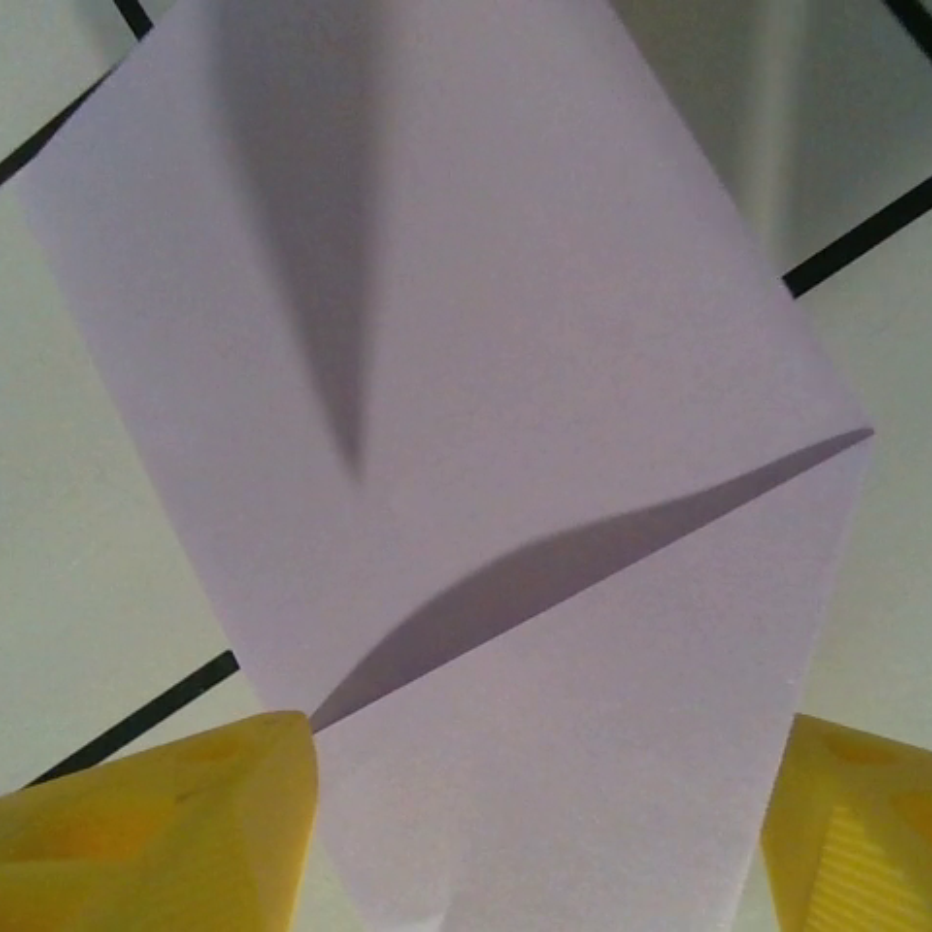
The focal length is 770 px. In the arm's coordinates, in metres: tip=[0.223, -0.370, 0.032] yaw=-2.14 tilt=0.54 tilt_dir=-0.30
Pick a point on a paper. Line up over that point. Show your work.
Paper: pixel (486, 412)
Going straight down, the gripper lands at: (552, 706)
Gap right in the picture ≈ -0.010 m
Gap up in the picture ≈ 0.045 m
Picture right, in the arm's axes = (cos(yaw), sin(yaw)) = (cos(-2.14), sin(-2.14)) = (-0.539, -0.842)
Picture up, in the arm's axes = (-sin(yaw), cos(yaw)) = (0.842, -0.539)
Move = gap right · picture right + gap up · picture up = -0.010 · (-0.539, -0.842) + 0.045 · (0.842, -0.539) = (0.043, -0.016) m
Target = tip + move = (0.223, -0.370) + (0.043, -0.016) = (0.266, -0.386) m
Length of the move = √(0.043² + (-0.016)²) = 0.046 m
Lined up before moving (within 0.02 m)? 0.046 ≥ 0.02, so no
